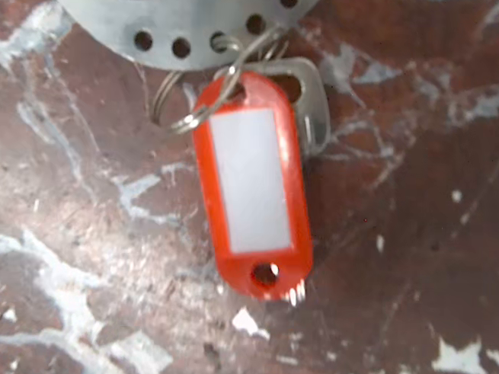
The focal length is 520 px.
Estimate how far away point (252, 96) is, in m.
0.107
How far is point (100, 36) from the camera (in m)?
0.107
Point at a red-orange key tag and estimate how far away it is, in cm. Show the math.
Position in the image: (247, 145)
Edges: (239, 94), (270, 300)
Size in the image = √((270 - 239)² + (300 - 94)²) = 208 px
Physical size ≈ 4.4 cm
Depth = focal length × physical size / size in the image = 520 × 4.4 / 208 = 11.0 cm
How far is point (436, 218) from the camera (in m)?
0.111
